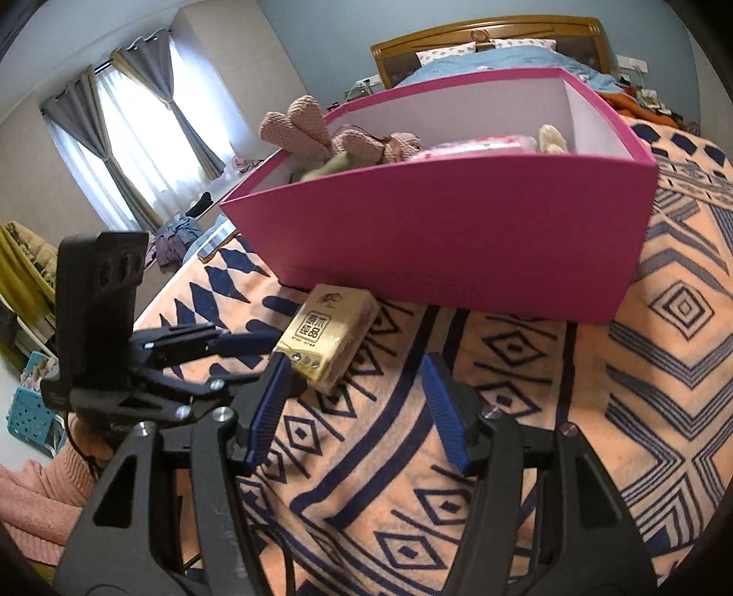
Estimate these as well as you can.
**Question:** Is the spot at pixel (503, 265) nearer to the point the photo was taken from than the spot at pixel (239, 246)?
**Answer:** Yes

**Question:** Compute the norm of the vector from the spot at pixel (367, 493) to the spot at pixel (239, 246). Measure in centimetres. Answer in a sentence.
**Answer:** The spot at pixel (367, 493) and the spot at pixel (239, 246) sit about 37.5 centimetres from each other.

**Question:** Judge whether the spot at pixel (456, 519) lies more than 4 centimetres away from the camera.
**Answer:** Yes

**Question:** Estimate the real-world distance between the spot at pixel (503, 265) and the spot at pixel (456, 519). Measure in centimetres. Answer in a sentence.
**Answer:** Between the spot at pixel (503, 265) and the spot at pixel (456, 519), the distance is 13.1 centimetres.

**Question:** Which of the spot at pixel (299, 146) and the spot at pixel (220, 345) is at the greater distance from the camera? Answer in a sentence.
**Answer:** Comparing the spot at pixel (299, 146) with the spot at pixel (220, 345), the object at greater depth is the spot at pixel (299, 146).

**Question:** distance from camera to the spot at pixel (367, 493)? Measure in centimetres. Answer in a sentence.
**Answer:** From where the picture was taken, the spot at pixel (367, 493) is about 12.3 centimetres away.

